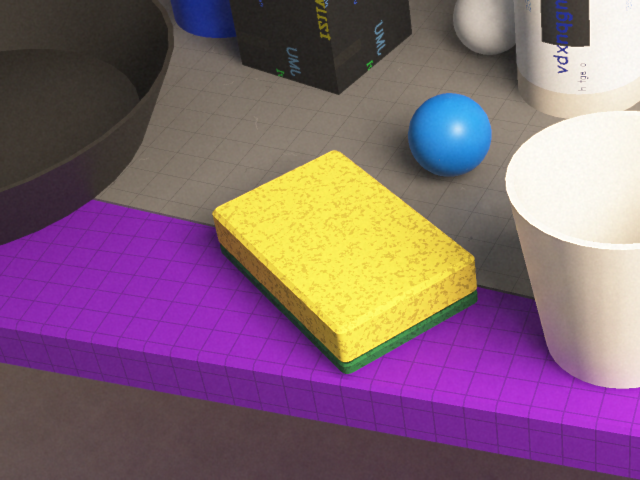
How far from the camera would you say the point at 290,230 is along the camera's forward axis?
22.72 inches

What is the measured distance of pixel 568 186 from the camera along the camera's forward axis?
1.728 feet

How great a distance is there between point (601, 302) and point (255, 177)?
0.23 m

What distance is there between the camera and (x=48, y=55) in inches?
30.37

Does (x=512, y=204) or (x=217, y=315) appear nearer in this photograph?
(x=512, y=204)

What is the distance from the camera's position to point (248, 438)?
1336 mm

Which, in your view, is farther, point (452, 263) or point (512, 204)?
point (452, 263)

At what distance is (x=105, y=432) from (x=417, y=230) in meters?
0.87

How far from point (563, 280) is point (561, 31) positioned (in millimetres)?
190

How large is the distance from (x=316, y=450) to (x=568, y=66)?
2.445 feet

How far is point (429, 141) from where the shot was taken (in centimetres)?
61.1

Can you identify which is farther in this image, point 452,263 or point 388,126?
point 388,126

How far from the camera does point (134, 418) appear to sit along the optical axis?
138.0cm

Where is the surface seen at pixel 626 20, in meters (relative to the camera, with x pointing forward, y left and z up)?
(0.625, -0.146, 0.105)

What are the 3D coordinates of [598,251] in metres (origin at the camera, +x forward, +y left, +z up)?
(0.456, -0.097, -0.004)

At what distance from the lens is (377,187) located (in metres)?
0.59

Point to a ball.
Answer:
(449, 134)

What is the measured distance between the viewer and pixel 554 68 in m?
0.64
